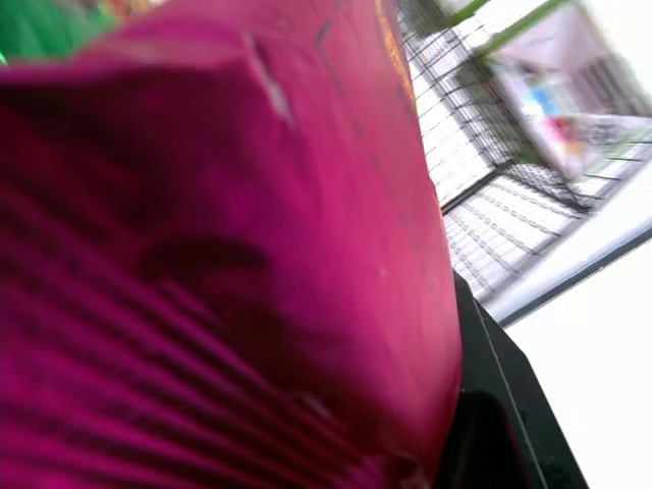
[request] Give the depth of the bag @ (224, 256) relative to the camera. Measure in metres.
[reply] 0.049m
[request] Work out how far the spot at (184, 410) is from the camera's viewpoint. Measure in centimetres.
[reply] 5.0cm
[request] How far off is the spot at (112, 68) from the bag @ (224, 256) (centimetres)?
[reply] 2.4cm
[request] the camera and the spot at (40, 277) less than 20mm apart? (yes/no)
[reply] No
